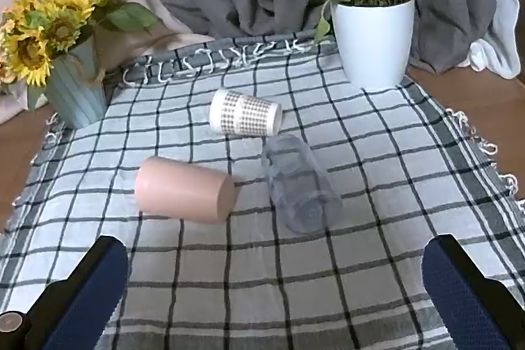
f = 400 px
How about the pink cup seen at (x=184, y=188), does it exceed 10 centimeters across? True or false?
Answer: False.
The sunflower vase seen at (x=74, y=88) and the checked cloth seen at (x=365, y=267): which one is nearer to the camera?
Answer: checked cloth
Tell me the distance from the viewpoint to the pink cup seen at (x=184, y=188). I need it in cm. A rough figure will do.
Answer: 45
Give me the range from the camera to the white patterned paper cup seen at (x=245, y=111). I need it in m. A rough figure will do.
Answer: 0.57
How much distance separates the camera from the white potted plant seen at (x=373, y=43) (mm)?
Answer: 598
